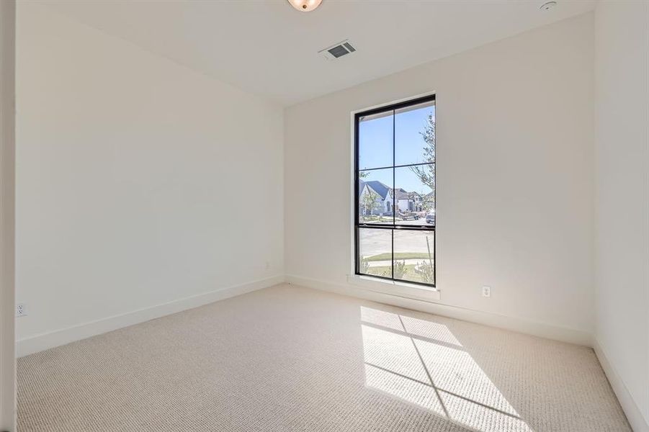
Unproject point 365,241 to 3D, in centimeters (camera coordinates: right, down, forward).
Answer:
(55, 34, 381)

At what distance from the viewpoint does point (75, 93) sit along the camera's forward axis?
2520mm

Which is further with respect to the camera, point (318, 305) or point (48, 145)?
point (318, 305)

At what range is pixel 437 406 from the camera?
1664 millimetres

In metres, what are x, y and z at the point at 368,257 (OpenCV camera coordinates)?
(0.58, 0.55, 3.79)

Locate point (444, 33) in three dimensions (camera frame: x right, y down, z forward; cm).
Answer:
(111, -169, 264)

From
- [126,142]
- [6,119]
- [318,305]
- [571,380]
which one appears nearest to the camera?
[6,119]

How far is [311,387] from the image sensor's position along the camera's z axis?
1.84 m

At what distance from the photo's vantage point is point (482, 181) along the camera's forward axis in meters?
2.85

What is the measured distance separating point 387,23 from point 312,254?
293 centimetres

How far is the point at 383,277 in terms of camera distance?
11.9ft

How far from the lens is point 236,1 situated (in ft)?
7.38

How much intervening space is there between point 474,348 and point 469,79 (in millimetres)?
2553

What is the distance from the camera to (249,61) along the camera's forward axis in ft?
10.4

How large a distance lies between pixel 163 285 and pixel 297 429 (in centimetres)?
232

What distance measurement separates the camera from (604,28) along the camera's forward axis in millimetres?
2074

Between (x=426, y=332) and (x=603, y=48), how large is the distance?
8.66ft

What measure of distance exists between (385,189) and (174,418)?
2.99 metres

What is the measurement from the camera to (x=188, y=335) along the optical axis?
2.62 meters

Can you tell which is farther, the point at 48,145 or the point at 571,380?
the point at 48,145

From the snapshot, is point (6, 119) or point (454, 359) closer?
point (6, 119)

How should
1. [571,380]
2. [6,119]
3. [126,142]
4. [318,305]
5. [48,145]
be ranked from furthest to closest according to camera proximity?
[318,305], [126,142], [48,145], [571,380], [6,119]

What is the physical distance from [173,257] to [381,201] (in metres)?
2.56
